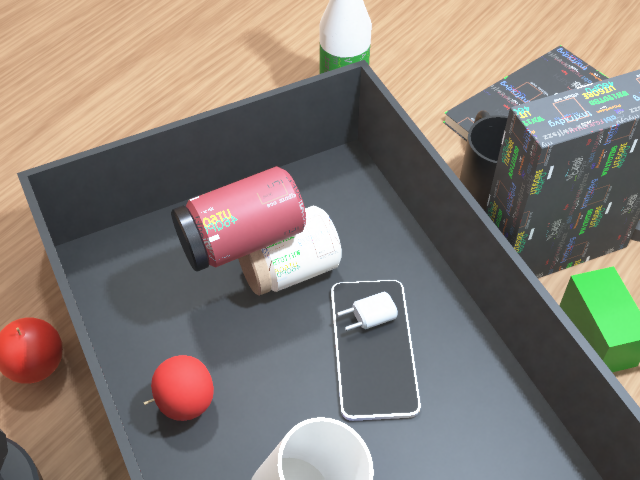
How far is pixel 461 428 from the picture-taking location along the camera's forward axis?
841 mm

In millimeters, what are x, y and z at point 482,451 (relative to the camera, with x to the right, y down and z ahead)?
(154, 200, 826)

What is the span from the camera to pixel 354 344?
88.9 centimetres

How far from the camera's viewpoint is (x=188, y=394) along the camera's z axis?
80.4 cm

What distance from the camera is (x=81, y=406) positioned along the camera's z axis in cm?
85.7

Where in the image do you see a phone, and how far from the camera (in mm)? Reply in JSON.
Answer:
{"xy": [374, 357], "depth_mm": 880}

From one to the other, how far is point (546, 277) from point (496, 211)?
115 mm

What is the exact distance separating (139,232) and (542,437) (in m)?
0.487

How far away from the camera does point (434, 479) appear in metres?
0.809

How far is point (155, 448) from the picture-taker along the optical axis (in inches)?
32.57

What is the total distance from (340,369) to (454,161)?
12.92 inches

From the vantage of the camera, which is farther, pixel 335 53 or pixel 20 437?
pixel 335 53

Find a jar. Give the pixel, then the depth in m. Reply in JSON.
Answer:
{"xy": [239, 218], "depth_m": 0.828}

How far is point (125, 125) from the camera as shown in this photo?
1.099m

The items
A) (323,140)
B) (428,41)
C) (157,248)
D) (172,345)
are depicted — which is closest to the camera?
(172,345)

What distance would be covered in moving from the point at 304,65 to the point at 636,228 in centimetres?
47.7

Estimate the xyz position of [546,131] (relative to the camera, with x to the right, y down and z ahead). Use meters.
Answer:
(0.203, -0.097, 0.781)

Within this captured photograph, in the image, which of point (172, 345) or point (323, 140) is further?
point (323, 140)

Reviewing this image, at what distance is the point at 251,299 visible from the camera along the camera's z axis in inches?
36.72
